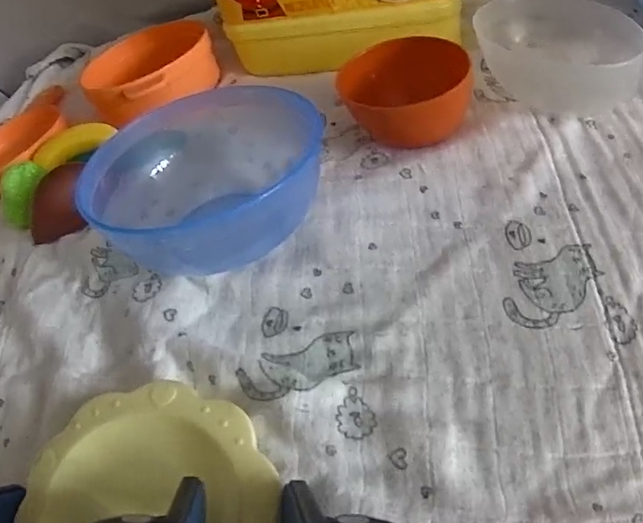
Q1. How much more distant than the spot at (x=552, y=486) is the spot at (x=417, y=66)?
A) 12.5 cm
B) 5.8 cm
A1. A

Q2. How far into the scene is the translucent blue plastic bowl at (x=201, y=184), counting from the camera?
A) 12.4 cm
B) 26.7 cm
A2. B

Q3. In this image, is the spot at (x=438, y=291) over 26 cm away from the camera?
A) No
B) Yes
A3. A

